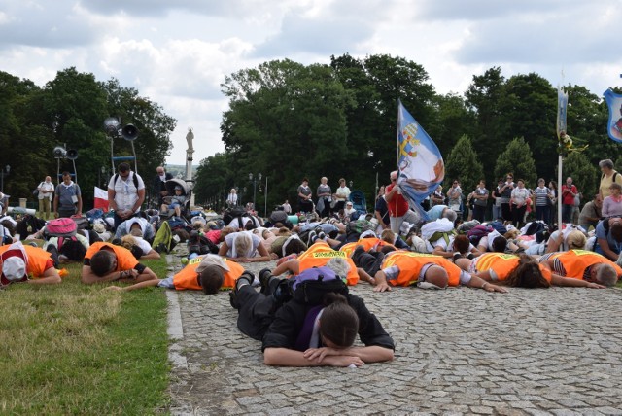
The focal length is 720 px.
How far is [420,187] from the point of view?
15617mm

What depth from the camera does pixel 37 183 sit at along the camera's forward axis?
6125 cm

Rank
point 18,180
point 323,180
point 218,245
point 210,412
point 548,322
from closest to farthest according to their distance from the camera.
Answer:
point 210,412 < point 548,322 < point 218,245 < point 323,180 < point 18,180

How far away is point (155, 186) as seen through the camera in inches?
865

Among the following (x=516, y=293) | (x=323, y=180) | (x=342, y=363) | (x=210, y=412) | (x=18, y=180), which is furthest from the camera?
(x=18, y=180)

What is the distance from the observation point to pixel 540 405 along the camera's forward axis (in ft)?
16.4

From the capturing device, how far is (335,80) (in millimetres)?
64562

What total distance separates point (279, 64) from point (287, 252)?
5631 cm

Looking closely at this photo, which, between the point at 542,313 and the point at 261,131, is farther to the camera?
the point at 261,131

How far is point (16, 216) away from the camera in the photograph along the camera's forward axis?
86.3 feet

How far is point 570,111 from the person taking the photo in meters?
65.7

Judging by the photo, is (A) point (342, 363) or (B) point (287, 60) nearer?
(A) point (342, 363)

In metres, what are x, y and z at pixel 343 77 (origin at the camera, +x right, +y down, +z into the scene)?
(3.02, -12.13, 67.25)

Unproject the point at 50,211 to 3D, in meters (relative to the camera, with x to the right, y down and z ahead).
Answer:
(-11.30, 0.15, 31.39)

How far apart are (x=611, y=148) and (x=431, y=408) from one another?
60.7 metres

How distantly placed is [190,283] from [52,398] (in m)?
5.17

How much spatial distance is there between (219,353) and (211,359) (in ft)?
0.69

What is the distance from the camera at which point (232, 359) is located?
6.25 m

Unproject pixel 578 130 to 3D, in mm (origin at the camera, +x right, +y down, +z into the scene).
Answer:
(23548, -6795, 63750)

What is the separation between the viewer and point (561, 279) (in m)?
11.1

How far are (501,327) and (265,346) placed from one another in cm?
301

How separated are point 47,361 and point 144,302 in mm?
3045
